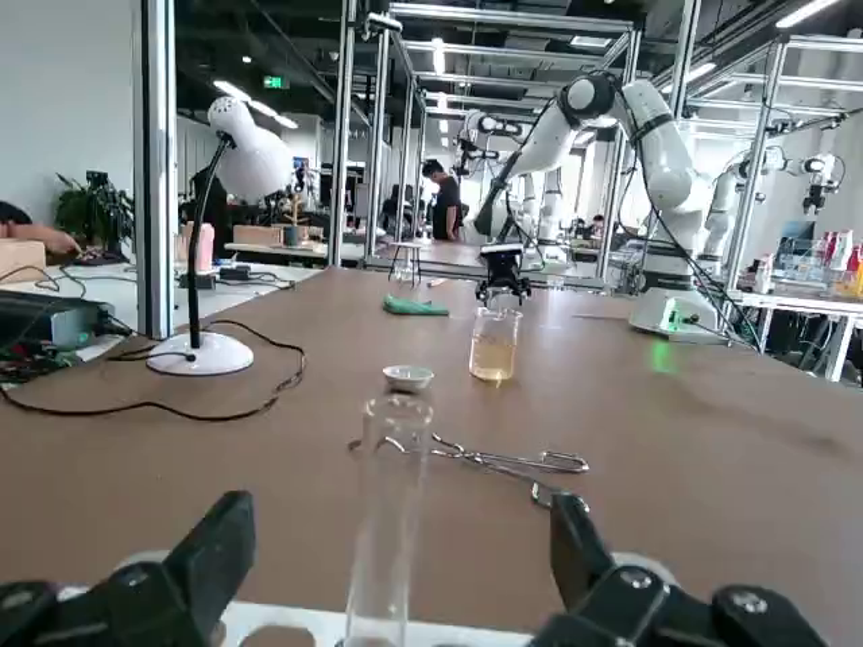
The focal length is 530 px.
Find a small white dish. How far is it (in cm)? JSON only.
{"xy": [402, 378], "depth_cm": 67.6}
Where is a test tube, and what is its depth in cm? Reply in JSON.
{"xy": [397, 423], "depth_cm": 14.7}
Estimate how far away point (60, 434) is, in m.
0.483
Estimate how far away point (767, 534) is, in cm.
42.7
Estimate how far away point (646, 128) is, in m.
1.163
